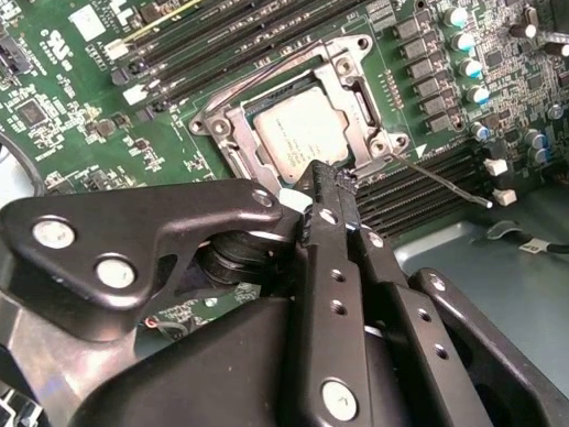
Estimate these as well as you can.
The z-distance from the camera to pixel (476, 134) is 0.23 m.
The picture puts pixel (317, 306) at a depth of 0.08 m.
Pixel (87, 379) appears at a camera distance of 0.07 m.
